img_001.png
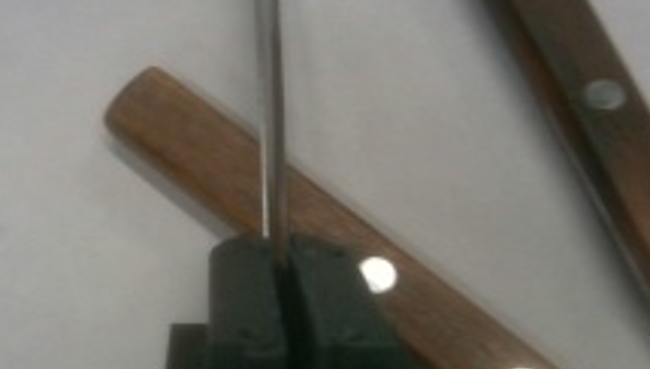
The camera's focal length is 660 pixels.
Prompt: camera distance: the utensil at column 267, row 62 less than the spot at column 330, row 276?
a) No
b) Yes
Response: a

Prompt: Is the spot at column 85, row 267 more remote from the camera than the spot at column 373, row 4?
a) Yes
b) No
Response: b

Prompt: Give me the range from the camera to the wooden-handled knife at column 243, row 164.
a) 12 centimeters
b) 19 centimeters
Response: a

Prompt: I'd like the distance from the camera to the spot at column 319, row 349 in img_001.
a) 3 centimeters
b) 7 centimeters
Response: b

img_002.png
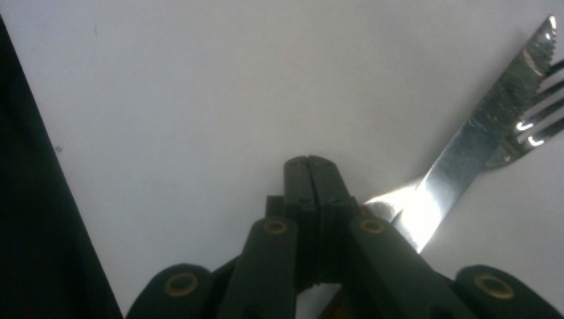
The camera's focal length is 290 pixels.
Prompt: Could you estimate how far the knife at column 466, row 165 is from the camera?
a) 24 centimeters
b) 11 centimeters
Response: b

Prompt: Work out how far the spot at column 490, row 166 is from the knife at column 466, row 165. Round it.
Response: 1 centimeter

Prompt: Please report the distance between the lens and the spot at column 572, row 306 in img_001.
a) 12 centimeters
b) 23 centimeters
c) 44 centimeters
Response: a

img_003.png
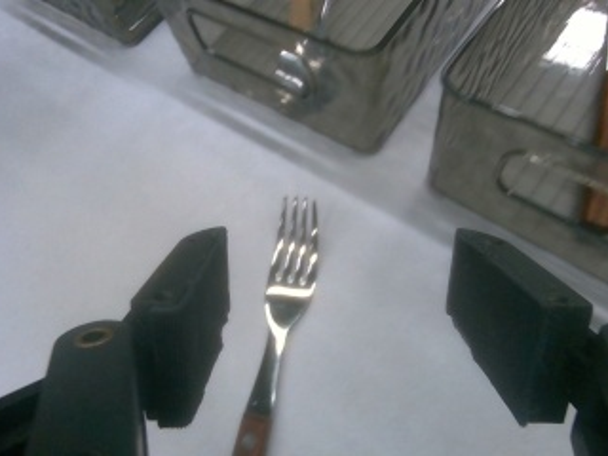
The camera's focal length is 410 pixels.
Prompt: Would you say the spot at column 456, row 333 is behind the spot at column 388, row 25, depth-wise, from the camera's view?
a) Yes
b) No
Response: b

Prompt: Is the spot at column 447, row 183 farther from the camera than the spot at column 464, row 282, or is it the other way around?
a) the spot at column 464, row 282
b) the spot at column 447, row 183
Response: b

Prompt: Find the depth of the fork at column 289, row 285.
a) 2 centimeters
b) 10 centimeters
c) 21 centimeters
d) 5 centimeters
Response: c

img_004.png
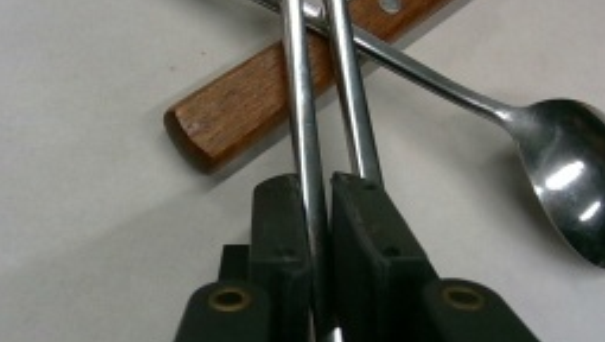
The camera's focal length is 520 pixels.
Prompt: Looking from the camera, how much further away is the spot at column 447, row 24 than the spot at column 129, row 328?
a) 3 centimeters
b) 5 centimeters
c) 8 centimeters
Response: b

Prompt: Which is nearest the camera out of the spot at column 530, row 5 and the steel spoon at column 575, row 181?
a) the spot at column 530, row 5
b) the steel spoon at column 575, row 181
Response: b

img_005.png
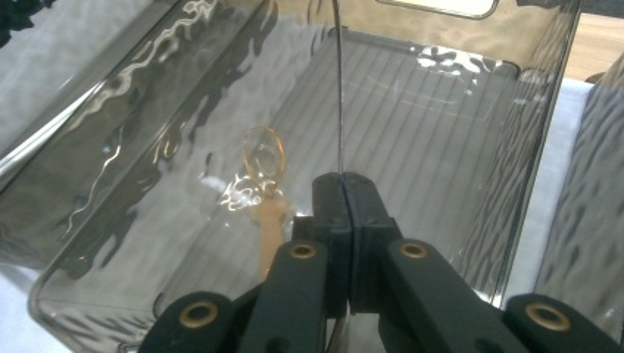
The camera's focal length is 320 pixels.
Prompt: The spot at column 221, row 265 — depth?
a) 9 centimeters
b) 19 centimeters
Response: b

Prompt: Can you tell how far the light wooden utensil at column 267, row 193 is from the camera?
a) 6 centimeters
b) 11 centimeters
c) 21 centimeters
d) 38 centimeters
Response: c

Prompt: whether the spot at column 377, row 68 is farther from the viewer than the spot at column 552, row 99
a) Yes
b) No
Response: a

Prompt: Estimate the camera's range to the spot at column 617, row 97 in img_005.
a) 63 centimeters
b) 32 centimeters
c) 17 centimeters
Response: c

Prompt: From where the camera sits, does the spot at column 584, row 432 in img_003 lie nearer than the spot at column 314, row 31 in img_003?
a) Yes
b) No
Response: a

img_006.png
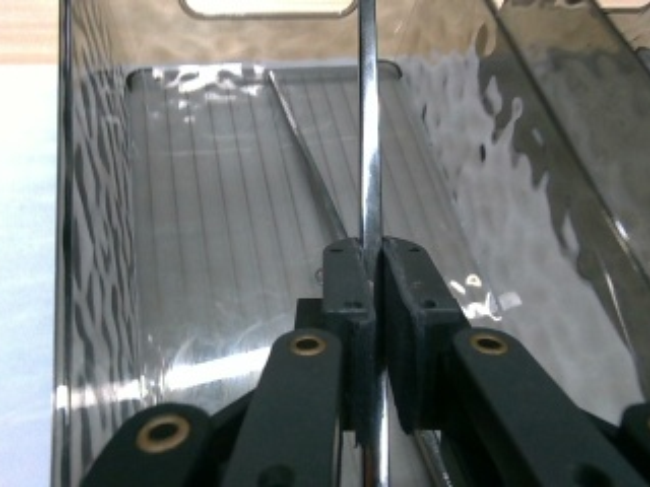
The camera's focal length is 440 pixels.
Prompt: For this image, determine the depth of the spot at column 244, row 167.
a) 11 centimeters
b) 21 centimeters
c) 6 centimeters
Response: b

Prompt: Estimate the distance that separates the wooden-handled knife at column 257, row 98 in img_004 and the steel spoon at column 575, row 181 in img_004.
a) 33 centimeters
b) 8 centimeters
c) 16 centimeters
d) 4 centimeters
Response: b

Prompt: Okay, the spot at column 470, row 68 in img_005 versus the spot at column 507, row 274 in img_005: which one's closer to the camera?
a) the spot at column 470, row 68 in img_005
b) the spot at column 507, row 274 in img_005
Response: b

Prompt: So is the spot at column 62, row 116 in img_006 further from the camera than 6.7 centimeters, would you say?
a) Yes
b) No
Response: a

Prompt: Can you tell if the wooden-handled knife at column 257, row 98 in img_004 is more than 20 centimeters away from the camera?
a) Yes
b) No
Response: b

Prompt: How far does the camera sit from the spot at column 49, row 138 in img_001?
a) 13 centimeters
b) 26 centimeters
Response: a

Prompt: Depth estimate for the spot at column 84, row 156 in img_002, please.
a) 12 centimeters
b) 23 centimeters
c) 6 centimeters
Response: a

